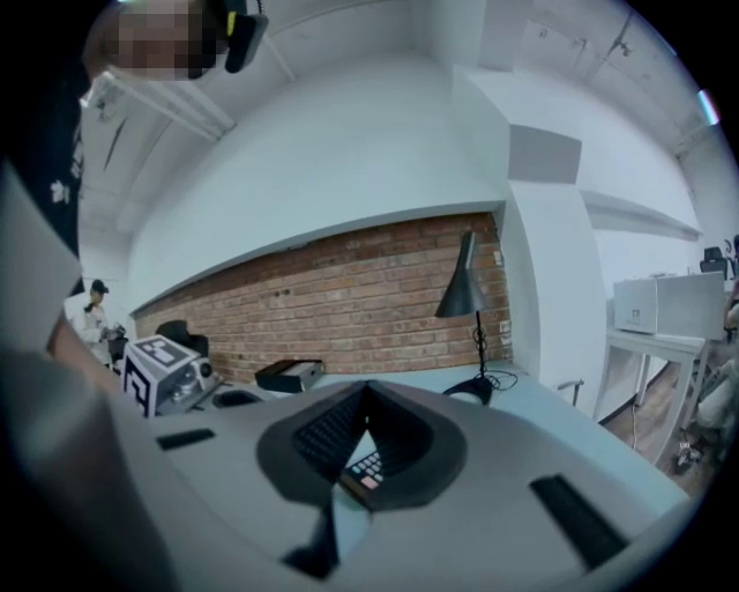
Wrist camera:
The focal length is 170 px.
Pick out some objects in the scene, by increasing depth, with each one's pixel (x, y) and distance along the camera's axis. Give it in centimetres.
- black desk lamp: [463, 295], 42.0 cm
- black box: [286, 376], 62.6 cm

